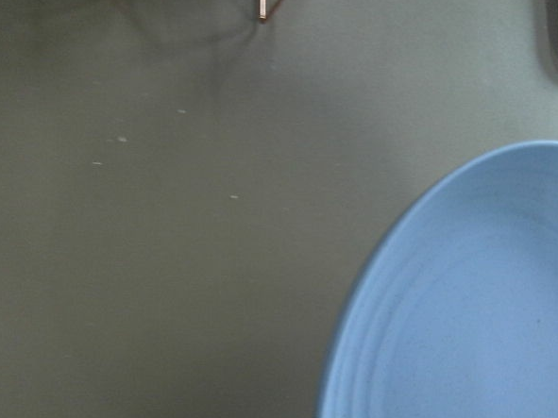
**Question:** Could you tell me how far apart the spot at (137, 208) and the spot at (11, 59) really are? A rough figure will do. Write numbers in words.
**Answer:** Nine centimetres

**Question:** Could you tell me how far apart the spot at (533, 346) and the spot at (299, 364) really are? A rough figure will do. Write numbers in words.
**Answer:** Thirteen centimetres

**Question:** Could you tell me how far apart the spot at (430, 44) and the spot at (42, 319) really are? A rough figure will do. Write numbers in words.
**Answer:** Thirty centimetres

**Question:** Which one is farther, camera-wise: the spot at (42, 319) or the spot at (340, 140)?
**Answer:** The spot at (340, 140)

